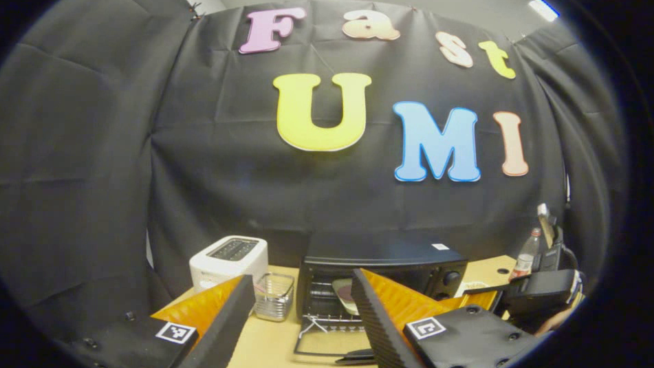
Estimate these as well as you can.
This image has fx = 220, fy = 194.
depth to the surface at (159, 150)	66.7 centimetres
depth to the surface at (156, 131)	66.5 centimetres
depth to the surface at (163, 148)	66.9 centimetres
